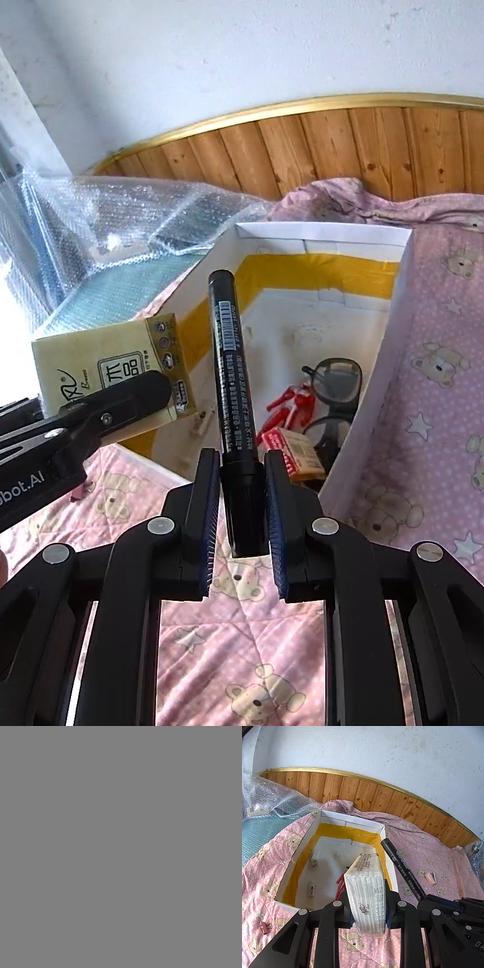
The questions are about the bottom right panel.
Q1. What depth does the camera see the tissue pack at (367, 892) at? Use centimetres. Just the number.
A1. 6.5

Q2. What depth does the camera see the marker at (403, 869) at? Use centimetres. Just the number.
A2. 13.5

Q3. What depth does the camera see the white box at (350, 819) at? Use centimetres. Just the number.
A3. 37.0

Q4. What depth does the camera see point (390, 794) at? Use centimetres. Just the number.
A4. 55.0

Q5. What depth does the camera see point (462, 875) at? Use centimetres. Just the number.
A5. 51.9

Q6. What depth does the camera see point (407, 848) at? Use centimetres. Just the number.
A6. 54.4

